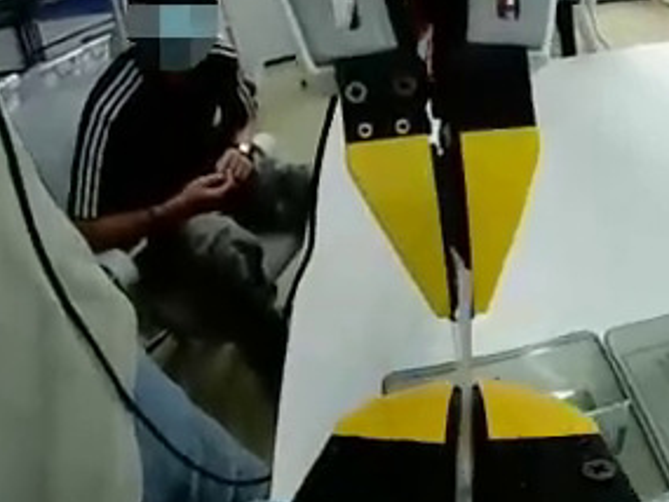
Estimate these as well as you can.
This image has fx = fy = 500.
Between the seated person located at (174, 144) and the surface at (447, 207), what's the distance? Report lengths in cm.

96.0

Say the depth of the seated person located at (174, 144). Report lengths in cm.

98.3

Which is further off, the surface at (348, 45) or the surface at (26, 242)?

surface at (26, 242)

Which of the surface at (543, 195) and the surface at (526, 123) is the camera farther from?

surface at (543, 195)

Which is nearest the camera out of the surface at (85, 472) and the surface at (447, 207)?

surface at (447, 207)

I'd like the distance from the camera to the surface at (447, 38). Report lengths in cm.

12.2

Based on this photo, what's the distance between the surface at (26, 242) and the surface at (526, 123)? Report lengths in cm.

24.7

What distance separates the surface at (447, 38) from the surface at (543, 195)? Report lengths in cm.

34.6

